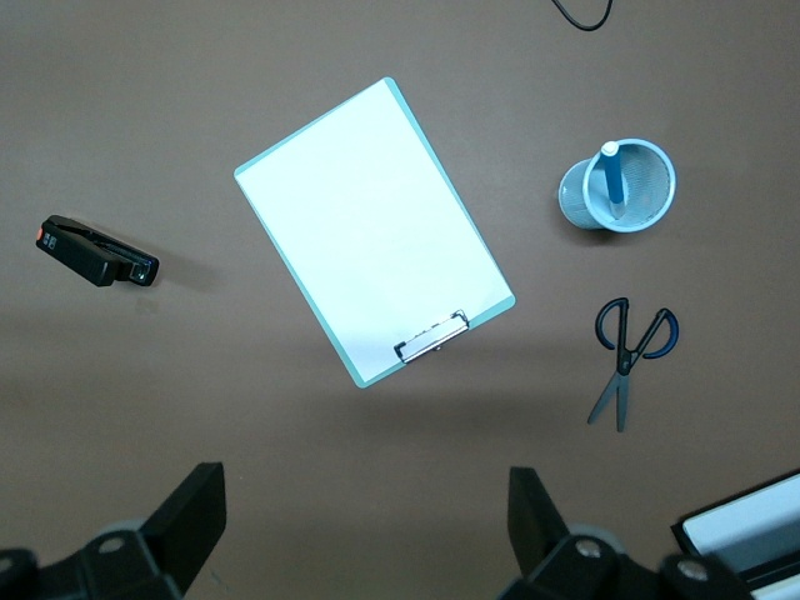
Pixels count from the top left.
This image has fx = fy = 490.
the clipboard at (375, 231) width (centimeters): 22.4
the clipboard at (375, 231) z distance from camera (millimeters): 582
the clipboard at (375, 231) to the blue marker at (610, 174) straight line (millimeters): 265
